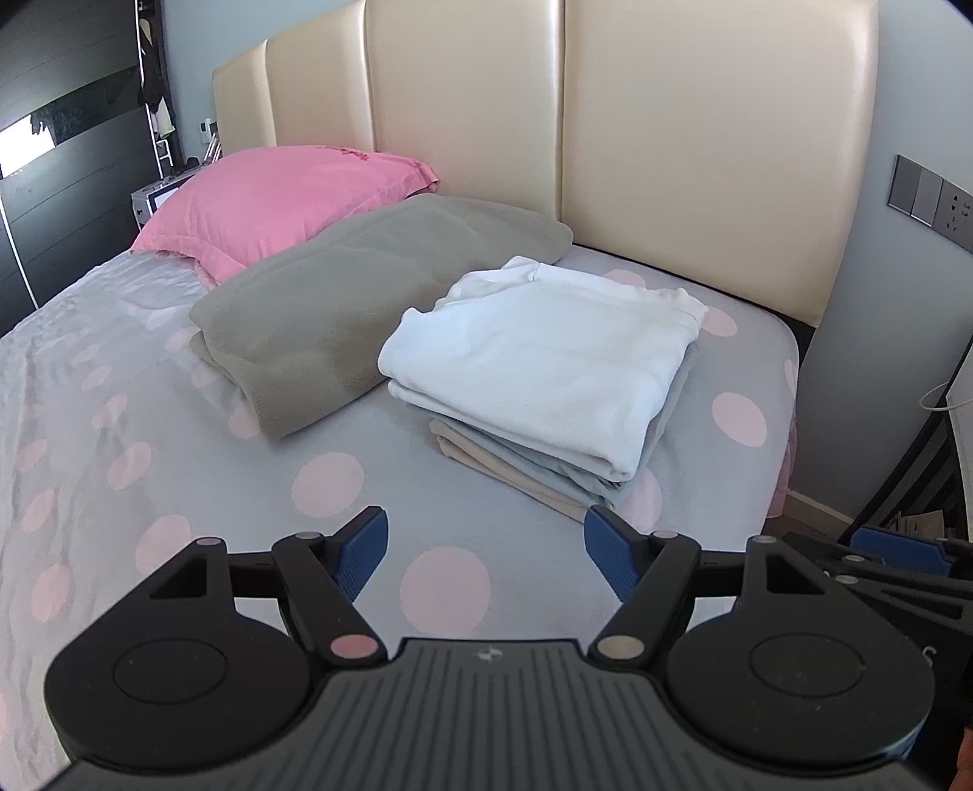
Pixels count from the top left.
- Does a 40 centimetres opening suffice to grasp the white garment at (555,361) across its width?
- yep
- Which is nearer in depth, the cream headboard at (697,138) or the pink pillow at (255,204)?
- the cream headboard
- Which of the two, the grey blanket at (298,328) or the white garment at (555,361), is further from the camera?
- the grey blanket
